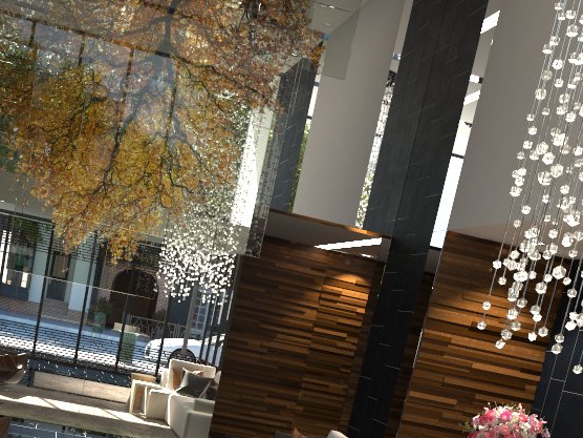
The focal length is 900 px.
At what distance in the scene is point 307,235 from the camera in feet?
38.6

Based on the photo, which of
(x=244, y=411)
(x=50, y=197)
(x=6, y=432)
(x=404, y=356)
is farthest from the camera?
(x=244, y=411)

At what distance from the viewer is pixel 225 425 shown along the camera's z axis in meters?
12.5

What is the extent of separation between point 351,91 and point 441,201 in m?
1.68

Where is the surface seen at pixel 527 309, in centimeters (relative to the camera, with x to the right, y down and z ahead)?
(225, 86, 896)

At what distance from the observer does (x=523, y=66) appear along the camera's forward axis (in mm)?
8236

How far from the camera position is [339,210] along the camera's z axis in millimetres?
9988

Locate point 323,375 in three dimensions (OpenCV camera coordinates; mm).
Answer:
(477, 2144, 12884)

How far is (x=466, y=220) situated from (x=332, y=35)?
209 cm

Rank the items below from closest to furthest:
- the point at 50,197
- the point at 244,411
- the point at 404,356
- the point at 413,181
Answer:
1. the point at 50,197
2. the point at 404,356
3. the point at 413,181
4. the point at 244,411

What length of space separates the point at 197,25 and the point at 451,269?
3129 millimetres

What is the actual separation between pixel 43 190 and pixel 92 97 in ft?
2.99

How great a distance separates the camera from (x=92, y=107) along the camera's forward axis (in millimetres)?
8480

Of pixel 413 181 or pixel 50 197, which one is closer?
pixel 50 197

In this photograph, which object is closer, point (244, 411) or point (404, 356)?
point (404, 356)

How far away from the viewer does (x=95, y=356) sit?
9.23m

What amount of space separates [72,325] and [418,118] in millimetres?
4177

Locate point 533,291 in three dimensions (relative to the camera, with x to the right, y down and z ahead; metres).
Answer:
(2.29, 0.69, 8.98)

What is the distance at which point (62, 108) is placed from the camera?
27.6ft

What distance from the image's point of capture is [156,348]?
9398mm

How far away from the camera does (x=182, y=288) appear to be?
31.2 ft

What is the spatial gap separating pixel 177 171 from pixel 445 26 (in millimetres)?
3320

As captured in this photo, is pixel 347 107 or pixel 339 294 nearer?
pixel 347 107
